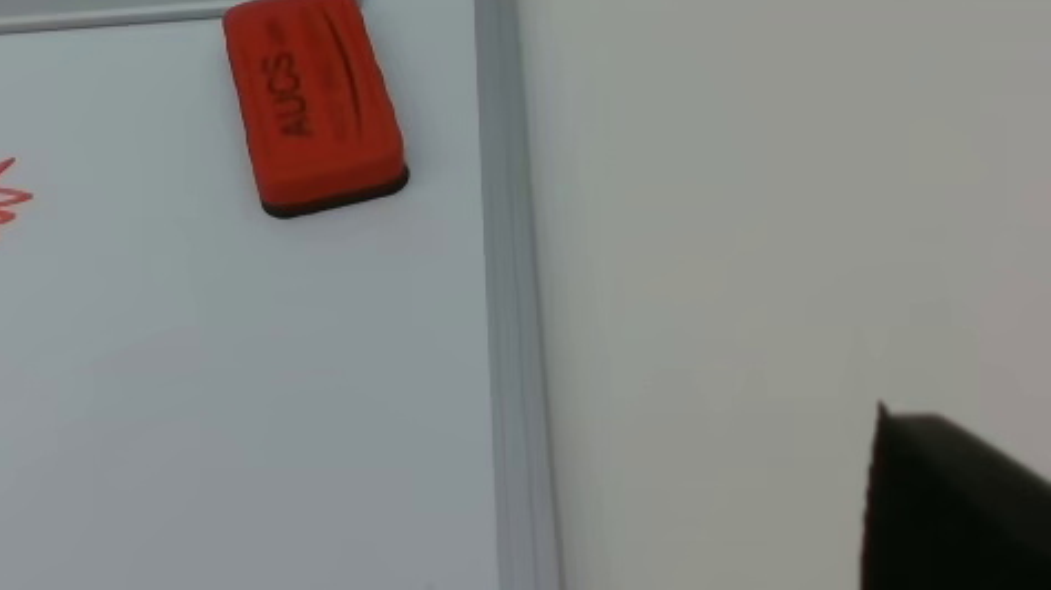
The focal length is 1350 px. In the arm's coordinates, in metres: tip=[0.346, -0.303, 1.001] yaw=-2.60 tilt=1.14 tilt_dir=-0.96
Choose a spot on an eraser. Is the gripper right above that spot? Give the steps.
Eraser: pixel (320, 116)
Going straight down, the gripper lands: below the picture
Offset right in the picture ≈ -0.037 m
Offset up in the picture ≈ 0.296 m
Picture right, in the arm's axes = (cos(yaw), sin(yaw)) = (cos(-2.60), sin(-2.60)) = (-0.857, -0.516)
Picture up, in the arm's axes = (-sin(yaw), cos(yaw)) = (0.516, -0.857)
Move = offset right * picture right + offset up * picture up = -0.037 * (-0.857, -0.516) + 0.296 * (0.516, -0.857) = (0.184, -0.235) m
New position = tip + move = (0.346, -0.303) + (0.184, -0.235) = (0.530, -0.538) m
Length of the move = sqrt(0.184^2 + (-0.235)^2) = 0.298 m
Lined up (within 0.02 m)? 0.298 >= 0.02, so no
